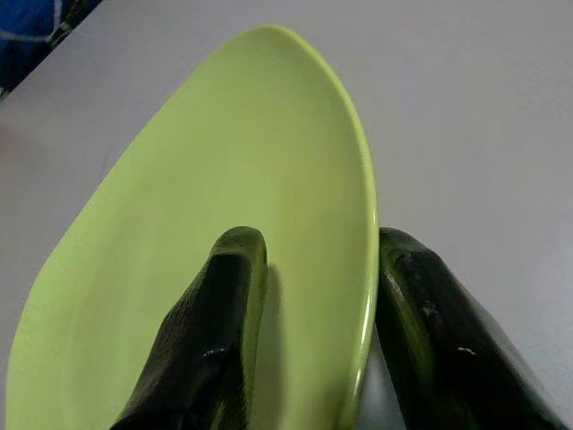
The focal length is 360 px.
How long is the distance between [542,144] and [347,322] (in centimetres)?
8.5

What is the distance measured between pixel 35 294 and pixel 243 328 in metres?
0.208

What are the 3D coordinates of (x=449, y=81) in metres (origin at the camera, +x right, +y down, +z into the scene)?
(0.061, -0.049, 0.136)

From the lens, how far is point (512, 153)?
11.3 centimetres

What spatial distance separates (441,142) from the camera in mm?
125

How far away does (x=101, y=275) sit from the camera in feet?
0.679

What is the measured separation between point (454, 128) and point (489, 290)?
0.058 meters

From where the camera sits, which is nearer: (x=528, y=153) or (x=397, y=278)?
(x=397, y=278)

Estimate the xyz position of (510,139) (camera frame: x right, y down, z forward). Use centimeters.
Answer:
(7.1, -2.3, 11.6)

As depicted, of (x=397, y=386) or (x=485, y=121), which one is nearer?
(x=397, y=386)

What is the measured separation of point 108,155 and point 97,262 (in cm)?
9.8

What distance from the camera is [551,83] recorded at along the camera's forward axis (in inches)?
4.62

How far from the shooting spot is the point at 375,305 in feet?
0.244

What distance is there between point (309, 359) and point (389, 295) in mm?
30

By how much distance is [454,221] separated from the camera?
0.111 metres

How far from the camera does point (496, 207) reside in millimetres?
108

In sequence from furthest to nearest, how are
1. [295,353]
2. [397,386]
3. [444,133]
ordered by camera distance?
[444,133]
[295,353]
[397,386]

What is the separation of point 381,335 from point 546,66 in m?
0.109

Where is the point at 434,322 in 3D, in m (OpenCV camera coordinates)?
(0.025, 0.019, 0.062)

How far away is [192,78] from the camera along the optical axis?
0.675 feet

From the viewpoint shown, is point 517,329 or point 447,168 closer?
point 517,329

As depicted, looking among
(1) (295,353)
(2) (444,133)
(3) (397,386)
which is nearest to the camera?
(3) (397,386)

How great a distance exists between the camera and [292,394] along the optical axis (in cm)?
9.2
